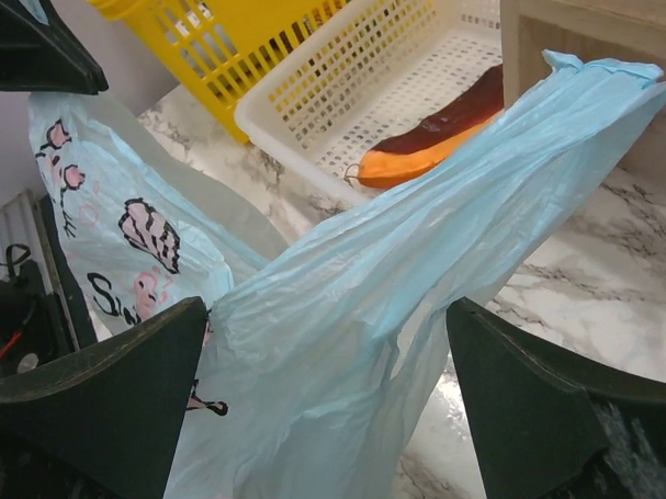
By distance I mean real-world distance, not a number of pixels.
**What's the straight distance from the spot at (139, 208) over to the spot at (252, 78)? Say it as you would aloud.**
three hundred seventy-one millimetres

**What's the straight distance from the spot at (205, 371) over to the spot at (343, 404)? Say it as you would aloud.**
fifty-four millimetres

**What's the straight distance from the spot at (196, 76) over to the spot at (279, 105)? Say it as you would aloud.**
ninety-nine millimetres

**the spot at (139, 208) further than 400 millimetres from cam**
no

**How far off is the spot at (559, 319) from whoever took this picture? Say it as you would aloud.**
three hundred thirty-eight millimetres

